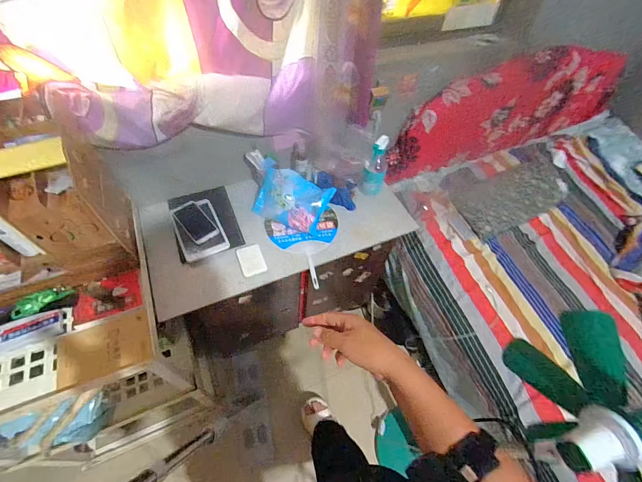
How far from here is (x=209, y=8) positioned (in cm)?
71.2

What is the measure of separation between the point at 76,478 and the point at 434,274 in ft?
4.858

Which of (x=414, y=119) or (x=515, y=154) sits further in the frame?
(x=515, y=154)

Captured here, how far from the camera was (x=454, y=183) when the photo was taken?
4.500 ft

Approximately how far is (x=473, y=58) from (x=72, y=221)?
1.309 metres

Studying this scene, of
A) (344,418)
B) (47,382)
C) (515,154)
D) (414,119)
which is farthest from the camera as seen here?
(515,154)

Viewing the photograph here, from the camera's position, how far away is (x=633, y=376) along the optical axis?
1.044m

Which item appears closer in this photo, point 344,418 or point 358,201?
point 358,201

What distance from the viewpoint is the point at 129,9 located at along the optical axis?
2.154 feet

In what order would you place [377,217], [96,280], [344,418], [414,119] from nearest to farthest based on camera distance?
[96,280] → [377,217] → [414,119] → [344,418]

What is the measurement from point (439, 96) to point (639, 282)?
1.064 meters

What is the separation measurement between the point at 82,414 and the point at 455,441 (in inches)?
40.63

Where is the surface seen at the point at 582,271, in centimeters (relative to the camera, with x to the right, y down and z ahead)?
(104.8, 12.2, 125.1)

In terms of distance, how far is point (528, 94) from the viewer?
1.288 meters

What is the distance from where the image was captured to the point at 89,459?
113.7cm

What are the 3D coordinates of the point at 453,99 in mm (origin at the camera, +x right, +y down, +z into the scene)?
(480, -513, 1133)

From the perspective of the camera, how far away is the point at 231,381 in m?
1.323

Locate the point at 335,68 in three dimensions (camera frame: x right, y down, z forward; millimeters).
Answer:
(39, -464, 840)

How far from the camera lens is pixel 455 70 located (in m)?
1.144

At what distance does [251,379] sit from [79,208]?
0.983 m

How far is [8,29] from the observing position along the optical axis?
59.7 cm

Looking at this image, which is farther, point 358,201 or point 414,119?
point 414,119

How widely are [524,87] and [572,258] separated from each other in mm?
720
